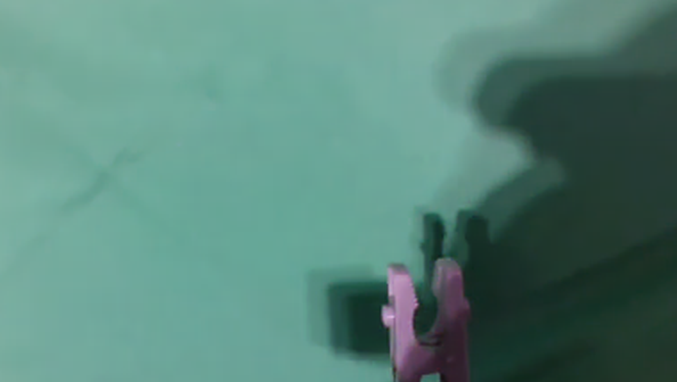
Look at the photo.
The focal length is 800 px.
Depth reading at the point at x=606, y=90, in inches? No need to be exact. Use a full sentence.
Looking through the camera, the point at x=606, y=90 is about 12 in away.
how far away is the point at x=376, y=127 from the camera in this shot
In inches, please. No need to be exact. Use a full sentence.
The distance between the camera and the point at x=376, y=127 comes out to 12 in.
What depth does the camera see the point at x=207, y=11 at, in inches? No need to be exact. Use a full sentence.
Along the camera's viewing axis, the point at x=207, y=11 is 12 in out.
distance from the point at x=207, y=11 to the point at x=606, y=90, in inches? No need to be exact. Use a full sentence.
The point at x=606, y=90 lies at a distance from the point at x=207, y=11 of about 6 in.
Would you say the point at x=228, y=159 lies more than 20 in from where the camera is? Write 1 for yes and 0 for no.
0
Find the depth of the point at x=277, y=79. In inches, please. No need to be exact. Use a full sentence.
In camera coordinates, the point at x=277, y=79 has a depth of 12 in.
